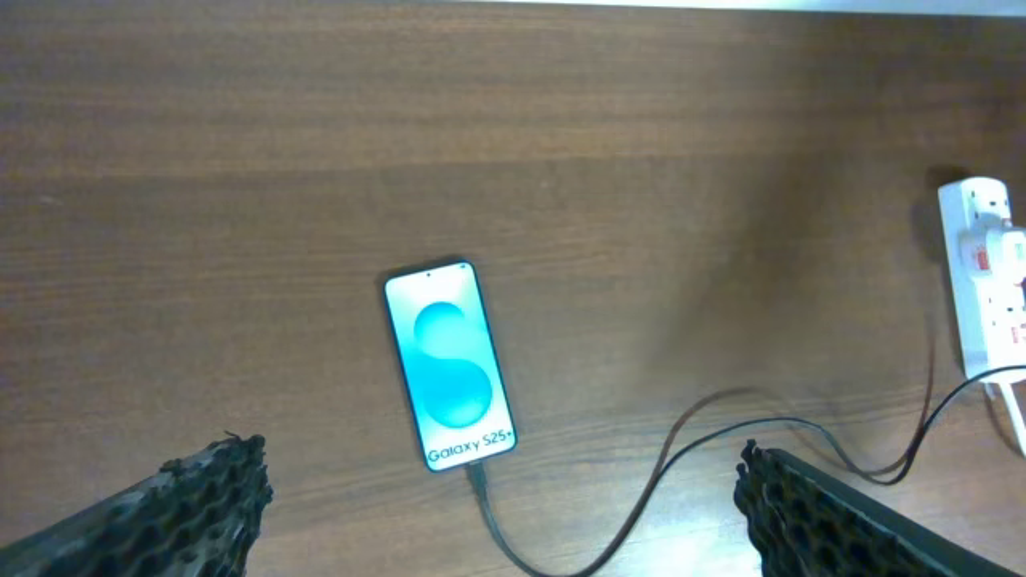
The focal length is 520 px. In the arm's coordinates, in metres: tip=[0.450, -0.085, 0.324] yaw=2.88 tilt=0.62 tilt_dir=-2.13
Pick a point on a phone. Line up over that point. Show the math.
Phone: at (433, 295)
Where the gripper would land: (428, 386)
Offset right in the image ≈ 0.002 m
Offset up in the image ≈ 0.072 m
Image right, in the arm's axes = (cos(yaw), sin(yaw)) = (cos(2.88), sin(2.88)) = (-0.966, 0.259)
Image up, in the arm's axes = (-sin(yaw), cos(yaw)) = (-0.259, -0.966)
Move = offset right * image right + offset up * image up = 0.002 * (-0.966, 0.259) + 0.072 * (-0.259, -0.966) = (-0.021, -0.069) m
Goal = tip + move = (0.450, -0.085) + (-0.021, -0.069) = (0.429, -0.154) m
Distance to move = sqrt((-0.021)^2 + (-0.069)^2) = 0.072 m
Already lined up (within 0.02 m)? 0.072 >= 0.02, so no
